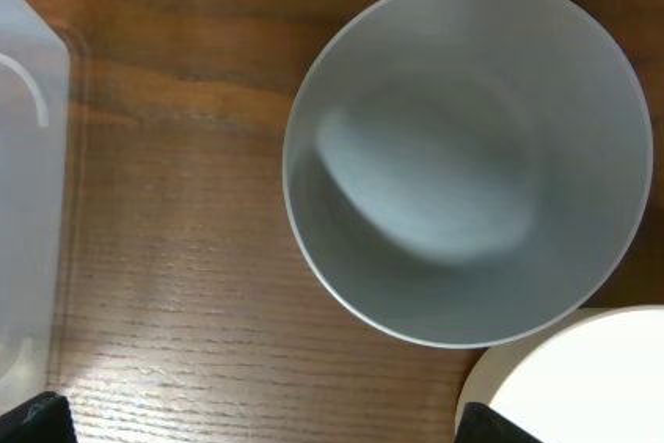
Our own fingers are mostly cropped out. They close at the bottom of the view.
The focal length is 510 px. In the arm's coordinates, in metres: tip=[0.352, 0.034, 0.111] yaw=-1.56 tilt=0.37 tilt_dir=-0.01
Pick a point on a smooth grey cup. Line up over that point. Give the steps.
Smooth grey cup: at (470, 143)
Where the gripper would land: (256, 317)
Offset right in the image ~ 0.088 m
Offset up in the image ~ 0.073 m
Image right, in the arm's axes = (cos(yaw), sin(yaw)) = (cos(-1.56), sin(-1.56)) = (0.011, -1.000)
Image up, in the arm's axes = (-sin(yaw), cos(yaw)) = (1.000, 0.011)
Move = offset right * image right + offset up * image up = 0.088 * (0.011, -1.000) + 0.073 * (1.000, 0.011) = (0.074, -0.087) m
Target = tip + move = (0.352, 0.034) + (0.074, -0.087) = (0.426, -0.053) m
Length of the move = sqrt(0.074**2 + (-0.087)**2) = 0.114 m
Lined up before the move (within 0.02 m)? 0.114 >= 0.02, so no
